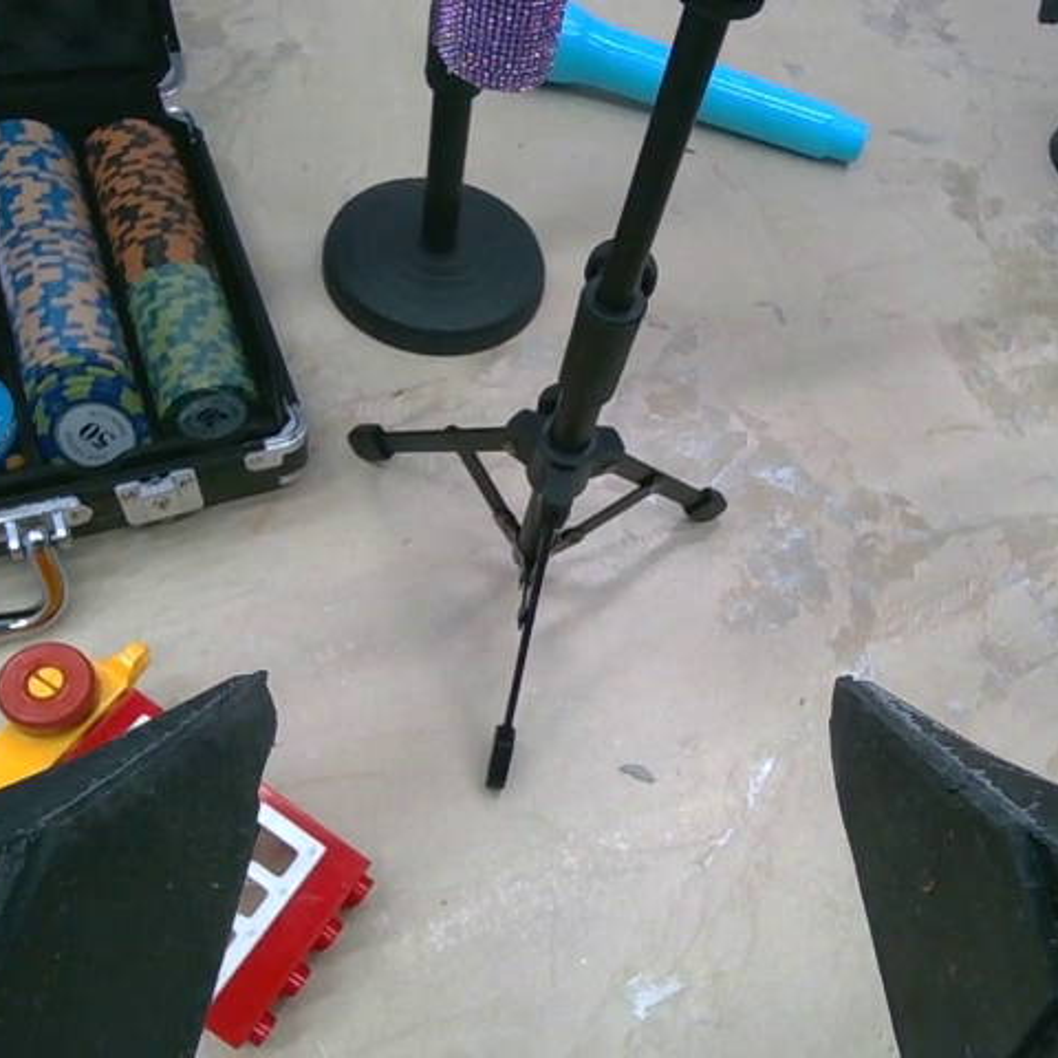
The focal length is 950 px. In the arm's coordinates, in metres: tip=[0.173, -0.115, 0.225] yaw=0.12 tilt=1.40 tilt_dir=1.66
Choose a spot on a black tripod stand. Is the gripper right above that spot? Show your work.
Black tripod stand: at (552, 439)
Spot straight below the gripper: (454, 928)
Gap right in the picture ~ 0.014 m
Gap up in the picture ~ 0.137 m
Picture right, in the arm's axes = (cos(yaw), sin(yaw)) = (cos(0.12), sin(0.12)) = (0.993, 0.120)
Picture up, in the arm's axes = (-sin(yaw), cos(yaw)) = (-0.120, 0.993)
Move = gap right * picture right + gap up * picture up = 0.014 * (0.993, 0.120) + 0.137 * (-0.120, 0.993) = (-0.003, 0.138) m
Goal = tip + move = (0.173, -0.115) + (-0.003, 0.138) = (0.170, 0.023) m
Distance to move = sqrt((-0.003)**2 + 0.138**2) = 0.138 m
Lined up (within 0.02 m)? 0.138 >= 0.02, so no
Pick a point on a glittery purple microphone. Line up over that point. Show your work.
Glittery purple microphone: at (494, 54)
Spot straight below the gripper: (454, 928)
Gap right in the picture ~ -0.019 m, ignoring height (the point only appears right of the landing spot because of the viewpoint)
Gap up in the picture ~ 0.209 m
Picture right, in the arm's axes = (cos(yaw), sin(yaw)) = (cos(0.12), sin(0.12)) = (0.993, 0.120)
Picture up, in the arm's axes = (-sin(yaw), cos(yaw)) = (-0.120, 0.993)
Move = gap right * picture right + gap up * picture up = -0.019 * (0.993, 0.120) + 0.209 * (-0.120, 0.993) = (-0.044, 0.205) m
Goal = tip + move = (0.173, -0.115) + (-0.044, 0.205) = (0.129, 0.090) m
Distance to move = sqrt((-0.044)**2 + 0.205**2) = 0.210 m
Lined up before the move (within 0.02 m)? 0.210 >= 0.02, so no
